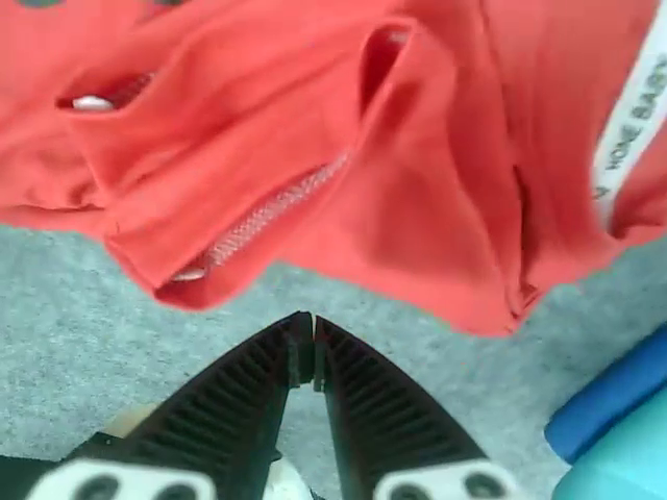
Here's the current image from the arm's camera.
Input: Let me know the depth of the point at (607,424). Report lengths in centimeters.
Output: about 19.0 cm
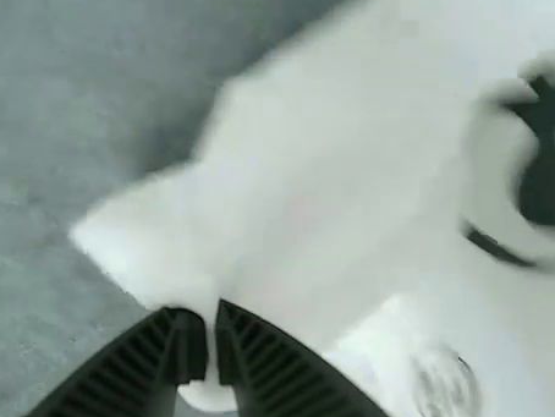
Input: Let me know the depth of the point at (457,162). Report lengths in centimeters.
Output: about 19.4 cm
